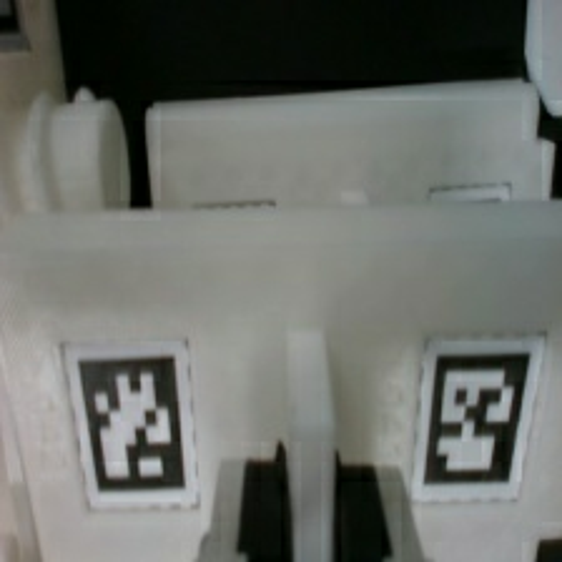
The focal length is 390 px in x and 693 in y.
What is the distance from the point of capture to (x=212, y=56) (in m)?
0.13

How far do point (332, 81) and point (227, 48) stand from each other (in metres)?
0.03

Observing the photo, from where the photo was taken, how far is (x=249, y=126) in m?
0.12

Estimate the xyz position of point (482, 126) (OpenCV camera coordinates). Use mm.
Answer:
(61, -26, 122)

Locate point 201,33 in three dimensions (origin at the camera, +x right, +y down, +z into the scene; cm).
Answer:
(-2.6, -4.3, 12.5)

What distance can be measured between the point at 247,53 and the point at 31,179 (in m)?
0.06

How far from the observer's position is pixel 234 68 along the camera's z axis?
5.02 inches

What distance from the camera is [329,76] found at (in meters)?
0.13

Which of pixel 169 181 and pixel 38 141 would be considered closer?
pixel 38 141

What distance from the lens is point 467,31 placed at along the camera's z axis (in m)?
0.13

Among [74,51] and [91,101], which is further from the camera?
[74,51]

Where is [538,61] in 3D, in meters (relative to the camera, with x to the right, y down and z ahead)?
(0.080, -0.038, 0.126)

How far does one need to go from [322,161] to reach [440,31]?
0.148 ft

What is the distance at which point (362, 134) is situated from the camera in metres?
0.12

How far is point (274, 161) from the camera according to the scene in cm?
12.2

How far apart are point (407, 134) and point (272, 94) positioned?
0.142ft

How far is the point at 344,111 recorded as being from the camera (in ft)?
0.40

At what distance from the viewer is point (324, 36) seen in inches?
4.97

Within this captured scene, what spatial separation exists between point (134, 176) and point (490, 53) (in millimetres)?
119

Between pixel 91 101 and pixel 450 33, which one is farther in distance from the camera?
pixel 450 33
